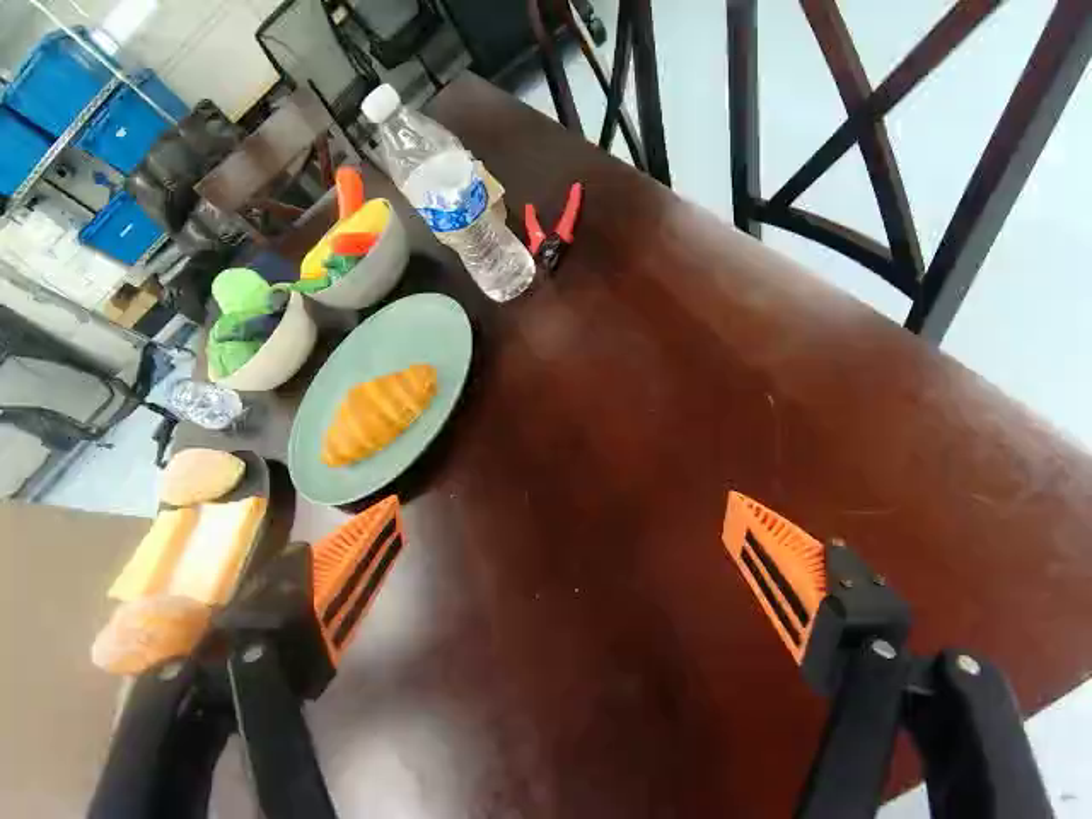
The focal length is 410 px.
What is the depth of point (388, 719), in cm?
27.5
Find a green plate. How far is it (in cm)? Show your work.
Pixel: (441, 330)
Endpoints: (305, 497), (457, 302)
Size in the image = sqrt((457 - 305)^2 + (497 - 302)^2) = 247 px
Actual size ≈ 24.9 cm
Depth = focal length * actual size / size in the image = 410 * 24.9 / 247 = 41.3 cm
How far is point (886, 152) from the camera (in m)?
0.448
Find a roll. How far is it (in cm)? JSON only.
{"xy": [151, 633], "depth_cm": 35.2}
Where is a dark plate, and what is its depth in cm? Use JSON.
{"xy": [275, 534], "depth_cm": 42.4}
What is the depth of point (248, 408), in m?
0.591
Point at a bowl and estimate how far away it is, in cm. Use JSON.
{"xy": [277, 362], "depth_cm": 52.1}
